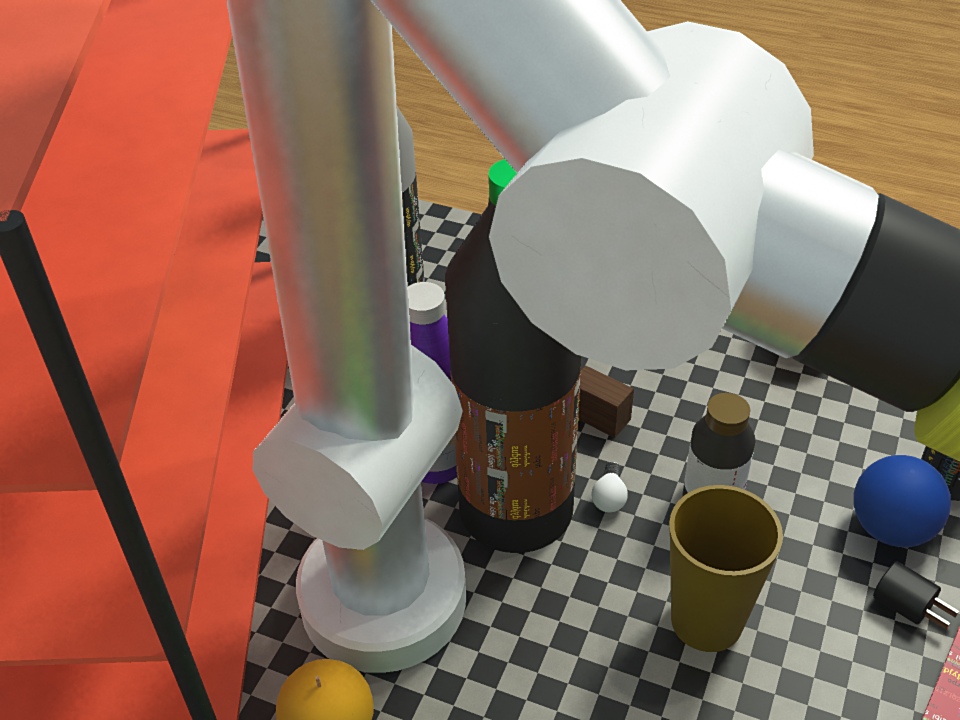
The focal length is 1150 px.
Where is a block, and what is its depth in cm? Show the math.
Pixel: (604, 402)
Edge pixels: (591, 425), (613, 379)
Size in the image = √((613 - 591)² + (425 - 379)²) = 51 px
True size ≈ 4.3 cm
Depth = focal length × true size / size in the image = 1150 × 4.3 / 51 = 97.0 cm
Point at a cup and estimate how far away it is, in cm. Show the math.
Pixel: (724, 544)
Edge pixels: (670, 568), (771, 568)
Size in the image = 771 - 670 = 101 px
True size ≈ 6.5 cm
Depth = focal length × true size / size in the image = 1150 × 6.5 / 101 = 74.0 cm
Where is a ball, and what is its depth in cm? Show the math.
Pixel: (902, 501)
Edge pixels: (853, 501), (950, 501)
Size in the image = 950 - 853 = 97 px
True size ≈ 6.5 cm
Depth = focal length × true size / size in the image = 1150 × 6.5 / 97 = 77.1 cm
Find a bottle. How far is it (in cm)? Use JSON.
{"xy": [508, 402], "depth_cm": 73.8}
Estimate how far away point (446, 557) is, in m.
0.809
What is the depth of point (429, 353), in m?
0.810
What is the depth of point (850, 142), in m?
2.567
